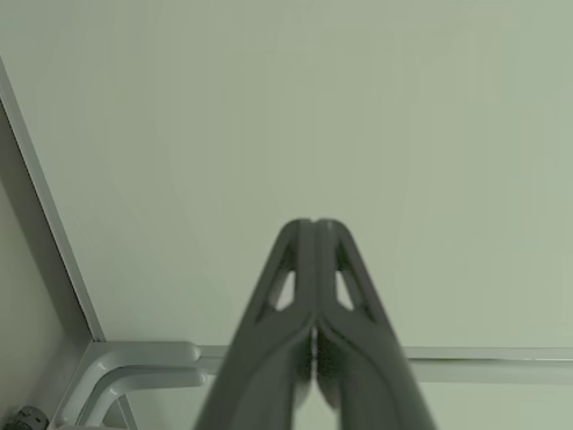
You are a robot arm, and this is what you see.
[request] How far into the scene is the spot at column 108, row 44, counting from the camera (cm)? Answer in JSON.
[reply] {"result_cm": 66.3}
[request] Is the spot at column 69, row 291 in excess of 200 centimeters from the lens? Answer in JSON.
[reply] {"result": false}
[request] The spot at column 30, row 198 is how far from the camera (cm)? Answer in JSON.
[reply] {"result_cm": 87.8}
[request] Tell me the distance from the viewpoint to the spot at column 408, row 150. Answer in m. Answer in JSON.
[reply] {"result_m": 0.696}
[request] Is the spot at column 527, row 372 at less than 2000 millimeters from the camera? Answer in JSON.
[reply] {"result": true}
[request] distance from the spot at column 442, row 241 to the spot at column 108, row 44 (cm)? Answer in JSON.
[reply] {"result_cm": 48.9}
